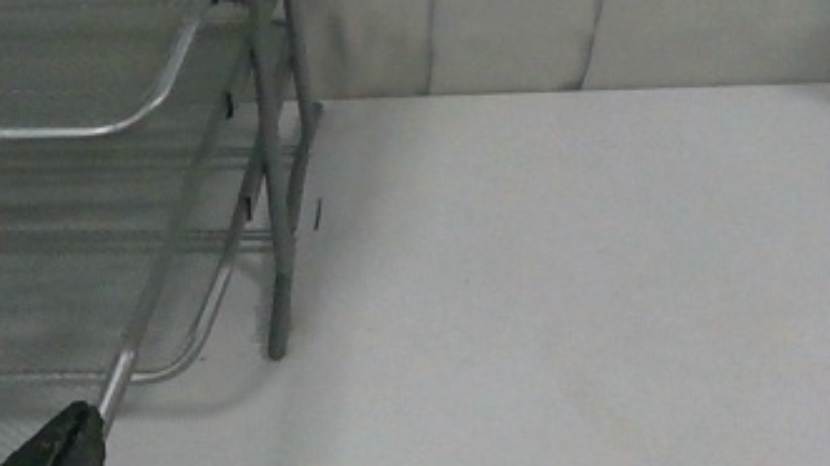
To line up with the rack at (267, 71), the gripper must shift left.
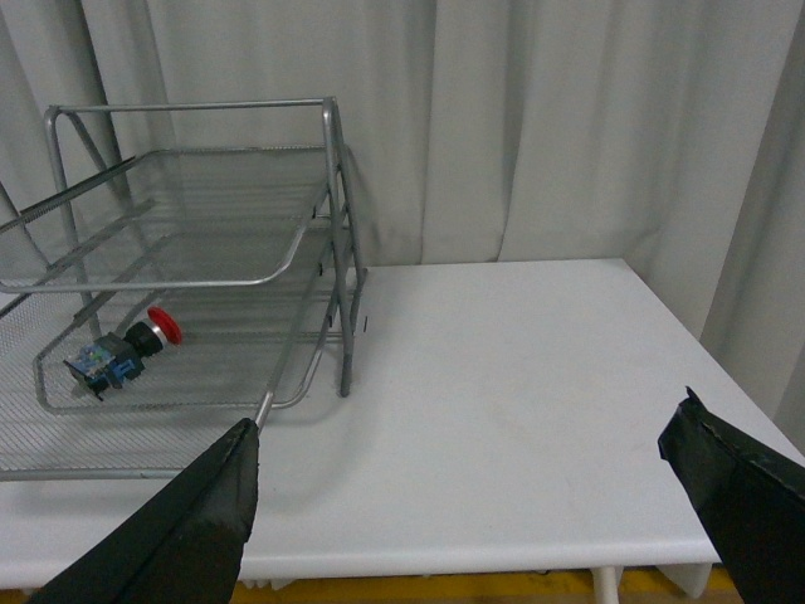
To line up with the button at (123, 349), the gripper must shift left.
